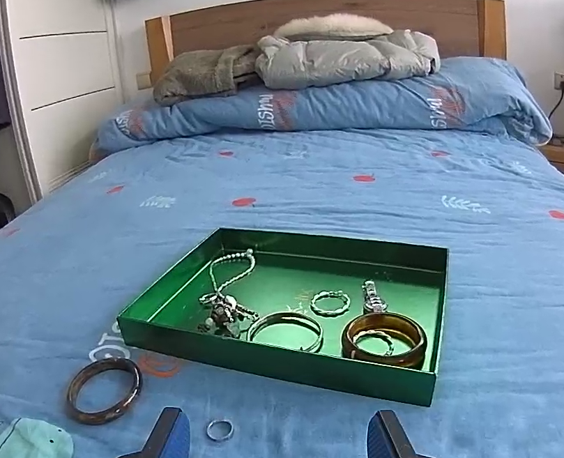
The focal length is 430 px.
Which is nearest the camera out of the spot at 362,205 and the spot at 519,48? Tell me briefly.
The spot at 362,205, I think.
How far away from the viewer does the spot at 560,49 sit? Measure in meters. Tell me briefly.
Somewhere near 1.524m.
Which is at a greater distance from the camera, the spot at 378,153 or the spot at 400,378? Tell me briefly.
The more distant is the spot at 378,153.
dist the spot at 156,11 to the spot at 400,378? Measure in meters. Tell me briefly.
Best guess: 2.045m.
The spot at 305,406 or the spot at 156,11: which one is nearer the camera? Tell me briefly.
The spot at 305,406 is the nearer one.
